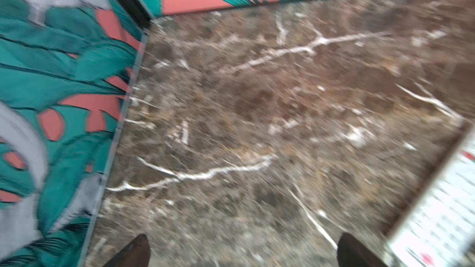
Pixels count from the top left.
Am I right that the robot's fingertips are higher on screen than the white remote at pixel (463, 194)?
No.
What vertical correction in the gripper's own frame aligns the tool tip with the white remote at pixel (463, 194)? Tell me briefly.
You'd move 2.6 inches down.
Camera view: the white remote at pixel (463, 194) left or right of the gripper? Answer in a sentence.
To center on the white remote at pixel (463, 194), the arm must translate right.
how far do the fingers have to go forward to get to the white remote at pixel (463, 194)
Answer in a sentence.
The forward distance from the fingertips along the approach axis to the white remote at pixel (463, 194) is 3.9 inches.
